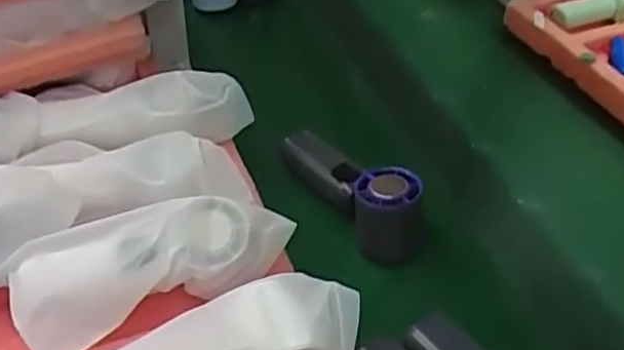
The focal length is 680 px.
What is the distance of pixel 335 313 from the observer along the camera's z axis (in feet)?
1.375

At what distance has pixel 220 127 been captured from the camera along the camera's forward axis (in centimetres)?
55.8

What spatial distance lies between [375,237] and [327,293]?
0.137m

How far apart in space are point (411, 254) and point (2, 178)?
0.317 metres

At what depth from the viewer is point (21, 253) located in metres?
0.443

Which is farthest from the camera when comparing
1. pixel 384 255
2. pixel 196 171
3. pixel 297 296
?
pixel 384 255

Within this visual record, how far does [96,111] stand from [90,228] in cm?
13.5

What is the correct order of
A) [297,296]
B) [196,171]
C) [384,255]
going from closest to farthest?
[297,296] → [196,171] → [384,255]

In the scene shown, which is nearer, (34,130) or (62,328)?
(62,328)

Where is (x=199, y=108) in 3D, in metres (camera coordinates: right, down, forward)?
(-0.091, -0.054, 0.547)

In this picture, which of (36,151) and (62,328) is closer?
(62,328)

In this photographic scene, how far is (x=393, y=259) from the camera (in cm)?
56.4

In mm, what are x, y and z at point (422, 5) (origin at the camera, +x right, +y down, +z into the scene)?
(184, -282, 1131)

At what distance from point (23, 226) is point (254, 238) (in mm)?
150

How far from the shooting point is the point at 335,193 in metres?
0.572

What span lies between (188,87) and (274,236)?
16.5 cm

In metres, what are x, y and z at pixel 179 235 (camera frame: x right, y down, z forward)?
(-0.089, 0.040, 0.449)

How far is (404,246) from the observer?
1.830ft

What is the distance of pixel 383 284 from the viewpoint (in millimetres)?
580

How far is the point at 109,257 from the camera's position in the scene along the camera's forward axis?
0.451 m

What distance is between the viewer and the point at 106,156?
1.691 ft

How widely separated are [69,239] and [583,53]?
0.544 metres

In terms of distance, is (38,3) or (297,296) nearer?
(297,296)
